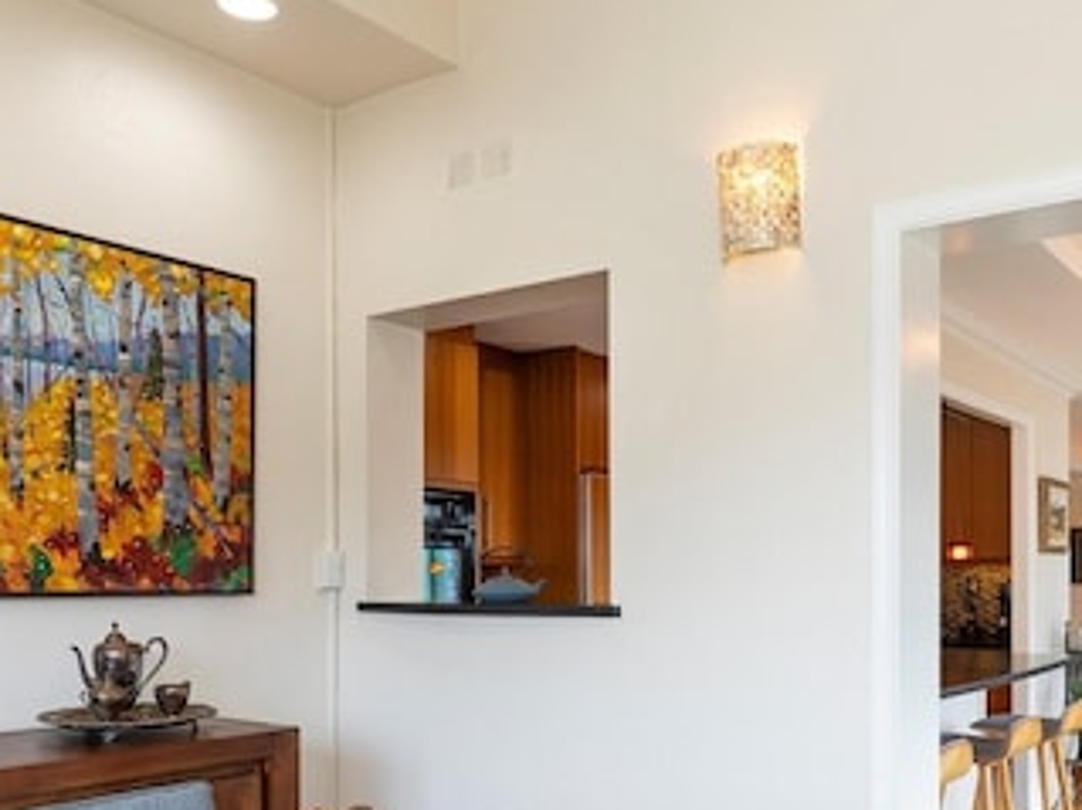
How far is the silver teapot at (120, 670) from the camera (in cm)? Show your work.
Edges: (71, 651), (169, 651)
Real size ≈ 23.7 cm
Size in the image = 169 − 71 = 98 px
Focal length ≈ 1120 px
Depth = focal length × real size / size in the image = 1120 × 23.7 / 98 = 270.9 cm
